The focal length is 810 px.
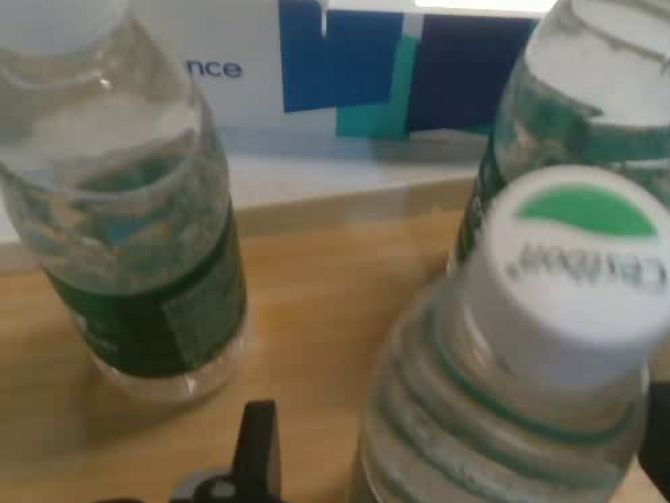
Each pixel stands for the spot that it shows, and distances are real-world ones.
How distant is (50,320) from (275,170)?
0.120 meters

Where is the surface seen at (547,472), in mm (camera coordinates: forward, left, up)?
(151, -39, -41)

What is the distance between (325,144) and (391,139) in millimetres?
31

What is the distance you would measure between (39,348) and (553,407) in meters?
0.236

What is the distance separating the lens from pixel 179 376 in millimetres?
288

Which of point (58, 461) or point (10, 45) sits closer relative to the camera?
point (10, 45)

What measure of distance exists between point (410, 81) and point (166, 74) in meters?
0.179

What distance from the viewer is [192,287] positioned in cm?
24.0

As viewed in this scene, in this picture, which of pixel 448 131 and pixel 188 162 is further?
pixel 448 131

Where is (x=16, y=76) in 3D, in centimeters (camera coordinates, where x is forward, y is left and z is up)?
(17.4, 6.8, 3.7)

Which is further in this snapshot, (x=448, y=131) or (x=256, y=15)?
(x=448, y=131)

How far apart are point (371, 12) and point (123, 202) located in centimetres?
16.2

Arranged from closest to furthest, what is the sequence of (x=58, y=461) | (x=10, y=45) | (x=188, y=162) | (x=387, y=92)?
1. (x=10, y=45)
2. (x=188, y=162)
3. (x=58, y=461)
4. (x=387, y=92)

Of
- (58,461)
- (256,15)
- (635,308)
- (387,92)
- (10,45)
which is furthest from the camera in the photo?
(387,92)

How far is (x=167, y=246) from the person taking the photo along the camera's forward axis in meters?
0.218

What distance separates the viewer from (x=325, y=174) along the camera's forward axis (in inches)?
14.78

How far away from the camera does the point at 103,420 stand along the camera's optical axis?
30.7 centimetres

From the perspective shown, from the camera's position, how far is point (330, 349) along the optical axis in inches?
12.84

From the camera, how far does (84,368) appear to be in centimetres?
31.7

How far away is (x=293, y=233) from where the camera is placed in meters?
0.354

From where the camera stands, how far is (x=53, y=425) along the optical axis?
30.5 cm

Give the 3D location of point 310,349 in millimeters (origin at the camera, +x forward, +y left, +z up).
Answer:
(326, 10, -40)
